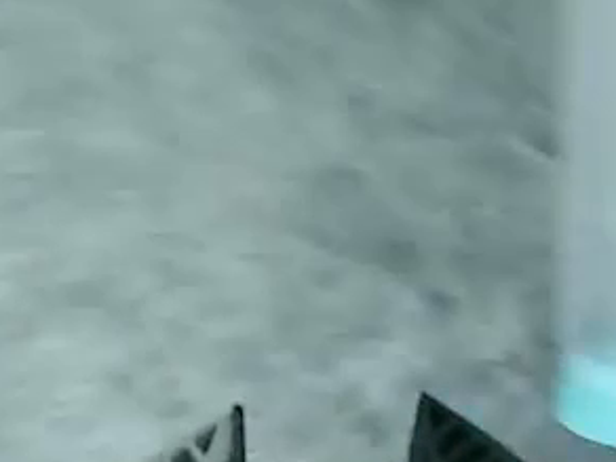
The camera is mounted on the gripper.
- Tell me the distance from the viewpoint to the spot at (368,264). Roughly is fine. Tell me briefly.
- Somewhere near 0.22 m.
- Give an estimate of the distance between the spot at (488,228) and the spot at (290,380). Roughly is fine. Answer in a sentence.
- My estimate is 0.06 m.
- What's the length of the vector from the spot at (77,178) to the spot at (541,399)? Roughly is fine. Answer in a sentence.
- The distance is about 0.12 m.
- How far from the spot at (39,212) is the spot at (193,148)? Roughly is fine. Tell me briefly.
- 0.04 m
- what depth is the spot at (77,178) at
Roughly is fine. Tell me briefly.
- About 0.22 m from the camera.
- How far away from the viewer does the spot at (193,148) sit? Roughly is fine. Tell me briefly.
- Maybe 0.22 m.
